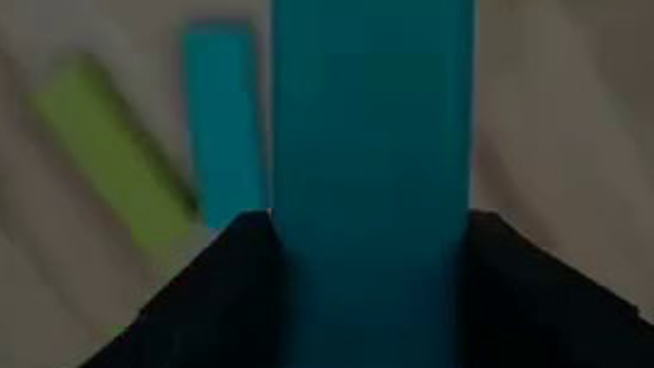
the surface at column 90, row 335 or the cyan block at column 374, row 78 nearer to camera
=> the cyan block at column 374, row 78
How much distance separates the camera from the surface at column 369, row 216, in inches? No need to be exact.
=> 4 inches
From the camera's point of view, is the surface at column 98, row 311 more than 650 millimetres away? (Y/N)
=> N
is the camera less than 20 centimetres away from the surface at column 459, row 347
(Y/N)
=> Y
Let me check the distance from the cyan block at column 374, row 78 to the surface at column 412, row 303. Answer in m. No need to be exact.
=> 0.03 metres
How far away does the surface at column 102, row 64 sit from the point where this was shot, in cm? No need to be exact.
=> 29 centimetres
